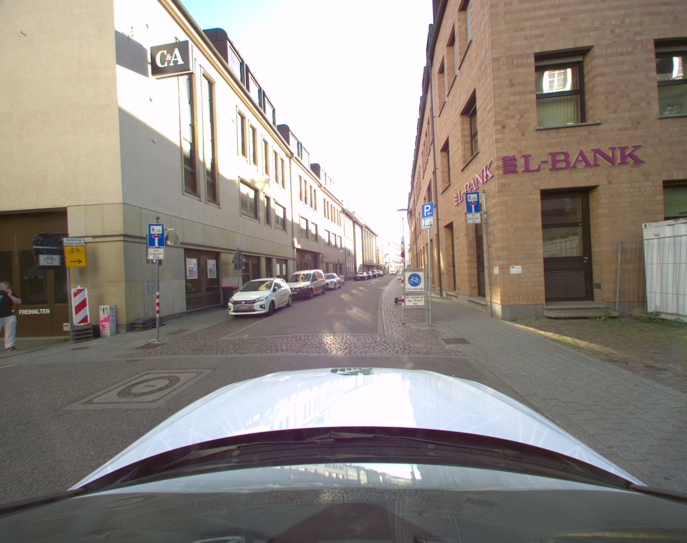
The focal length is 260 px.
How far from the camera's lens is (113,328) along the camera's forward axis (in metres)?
7.88

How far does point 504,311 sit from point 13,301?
43.4 feet

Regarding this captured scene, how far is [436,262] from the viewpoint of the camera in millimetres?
15747

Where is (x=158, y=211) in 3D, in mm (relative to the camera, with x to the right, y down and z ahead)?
(-6840, -2072, 9237)

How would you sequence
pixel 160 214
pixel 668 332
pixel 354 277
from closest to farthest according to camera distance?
pixel 668 332
pixel 160 214
pixel 354 277

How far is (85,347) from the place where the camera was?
700cm

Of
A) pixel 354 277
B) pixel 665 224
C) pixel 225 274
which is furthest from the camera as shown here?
pixel 354 277

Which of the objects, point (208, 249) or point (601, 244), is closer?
point (601, 244)

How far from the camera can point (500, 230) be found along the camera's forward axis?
7236 millimetres

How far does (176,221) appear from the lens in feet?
33.1

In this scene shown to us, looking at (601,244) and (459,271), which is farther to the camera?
(459,271)

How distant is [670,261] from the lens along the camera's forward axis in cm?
589

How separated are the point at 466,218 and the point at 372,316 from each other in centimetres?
424

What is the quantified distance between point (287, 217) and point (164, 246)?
50.6 feet

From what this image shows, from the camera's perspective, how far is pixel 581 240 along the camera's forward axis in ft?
24.2

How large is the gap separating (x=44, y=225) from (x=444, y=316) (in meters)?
13.7

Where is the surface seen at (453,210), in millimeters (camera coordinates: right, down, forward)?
(4570, -2545, 11193)

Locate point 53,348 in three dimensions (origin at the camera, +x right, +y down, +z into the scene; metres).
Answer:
(-7.76, 2.04, 6.77)

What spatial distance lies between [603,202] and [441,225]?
6.71 metres

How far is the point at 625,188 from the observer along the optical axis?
6.91 m

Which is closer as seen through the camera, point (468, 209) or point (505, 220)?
point (505, 220)

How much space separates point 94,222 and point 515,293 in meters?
12.8

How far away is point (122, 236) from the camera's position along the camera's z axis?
7.93 metres
